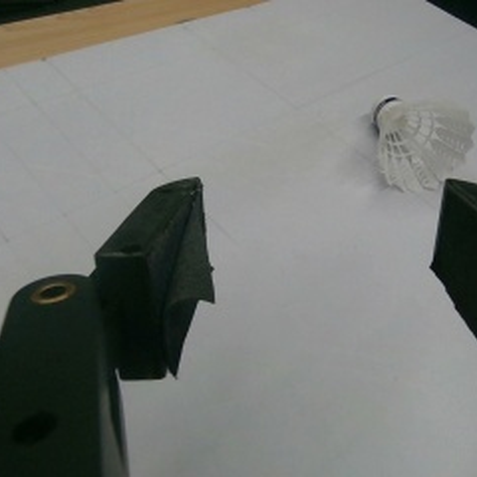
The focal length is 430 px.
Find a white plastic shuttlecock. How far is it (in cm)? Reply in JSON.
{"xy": [424, 128], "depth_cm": 29.0}
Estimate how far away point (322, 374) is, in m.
0.200
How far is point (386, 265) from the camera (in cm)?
24.7
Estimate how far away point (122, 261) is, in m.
0.073
